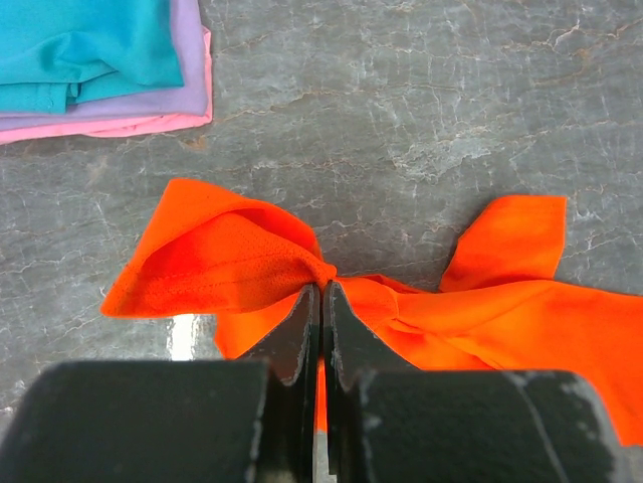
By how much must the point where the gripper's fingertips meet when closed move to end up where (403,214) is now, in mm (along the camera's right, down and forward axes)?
(69, -43, 200)

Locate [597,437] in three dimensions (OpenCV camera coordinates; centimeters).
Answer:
(2.1, 1.5, 3.0)

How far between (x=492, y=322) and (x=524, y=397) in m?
0.334

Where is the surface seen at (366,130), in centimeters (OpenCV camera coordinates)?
(3.4, -9.9, 34.6)

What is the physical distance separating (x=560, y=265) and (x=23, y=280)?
1.514 feet

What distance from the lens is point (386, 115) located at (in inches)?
13.78

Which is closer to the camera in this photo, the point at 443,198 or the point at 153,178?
the point at 153,178

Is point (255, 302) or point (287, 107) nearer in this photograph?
point (255, 302)

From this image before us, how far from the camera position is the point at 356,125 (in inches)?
13.55

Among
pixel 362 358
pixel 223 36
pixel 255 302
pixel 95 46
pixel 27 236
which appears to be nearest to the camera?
pixel 362 358

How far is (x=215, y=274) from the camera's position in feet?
0.535

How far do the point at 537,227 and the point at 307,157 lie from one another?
213 mm

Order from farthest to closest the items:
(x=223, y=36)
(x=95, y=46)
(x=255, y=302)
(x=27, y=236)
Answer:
(x=223, y=36) > (x=27, y=236) > (x=95, y=46) > (x=255, y=302)

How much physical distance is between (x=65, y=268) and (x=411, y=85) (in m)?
0.325

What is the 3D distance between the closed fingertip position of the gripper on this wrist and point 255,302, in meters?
0.032

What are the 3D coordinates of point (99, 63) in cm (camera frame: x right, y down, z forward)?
(-15.0, -11.8, 25.8)

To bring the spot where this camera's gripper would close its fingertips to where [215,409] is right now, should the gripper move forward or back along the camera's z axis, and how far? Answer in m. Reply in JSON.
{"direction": "back", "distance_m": 0.118}

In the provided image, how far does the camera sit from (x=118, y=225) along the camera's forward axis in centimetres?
30.5

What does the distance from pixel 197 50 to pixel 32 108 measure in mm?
117

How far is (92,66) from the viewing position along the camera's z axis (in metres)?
0.258

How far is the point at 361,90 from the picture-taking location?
1.135 ft

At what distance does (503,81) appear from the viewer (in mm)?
374

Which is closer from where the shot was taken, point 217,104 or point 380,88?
point 217,104

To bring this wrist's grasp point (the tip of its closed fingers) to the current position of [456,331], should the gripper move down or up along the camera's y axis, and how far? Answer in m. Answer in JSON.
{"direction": "down", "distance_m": 0.054}

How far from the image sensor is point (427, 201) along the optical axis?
355 millimetres

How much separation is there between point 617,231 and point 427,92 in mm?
240

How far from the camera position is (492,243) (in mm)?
344
